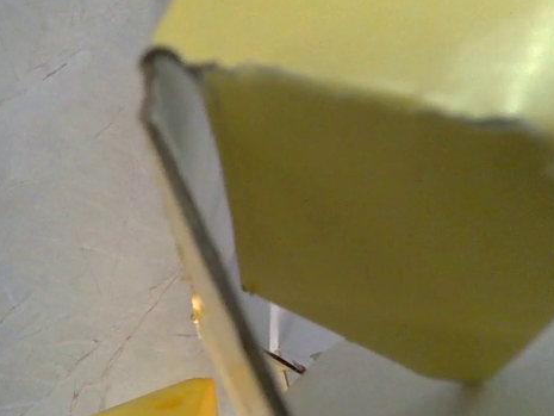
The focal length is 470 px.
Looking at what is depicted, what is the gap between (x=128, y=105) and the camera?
17.0 cm

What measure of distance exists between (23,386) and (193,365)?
1.99 inches

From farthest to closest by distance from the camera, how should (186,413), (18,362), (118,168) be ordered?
(118,168), (18,362), (186,413)

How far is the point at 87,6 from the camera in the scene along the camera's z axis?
17.7cm

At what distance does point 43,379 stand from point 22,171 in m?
0.067

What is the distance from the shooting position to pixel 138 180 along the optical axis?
0.535 ft

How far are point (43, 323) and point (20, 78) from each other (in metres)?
0.085

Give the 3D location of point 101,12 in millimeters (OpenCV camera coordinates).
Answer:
(-66, -73, 178)

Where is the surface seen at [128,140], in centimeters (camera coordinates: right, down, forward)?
(-5.3, -2.4, 16.6)

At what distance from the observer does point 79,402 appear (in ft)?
0.454

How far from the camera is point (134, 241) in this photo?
0.514 feet

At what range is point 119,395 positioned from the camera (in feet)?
0.466

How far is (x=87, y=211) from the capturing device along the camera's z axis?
15.5 centimetres

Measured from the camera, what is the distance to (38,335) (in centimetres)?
14.0

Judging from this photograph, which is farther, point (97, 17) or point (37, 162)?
point (97, 17)

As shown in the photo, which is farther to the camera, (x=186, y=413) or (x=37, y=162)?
(x=37, y=162)

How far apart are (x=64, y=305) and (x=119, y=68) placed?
8.7cm

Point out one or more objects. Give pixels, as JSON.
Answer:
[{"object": "raised wall", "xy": [222, 334]}]
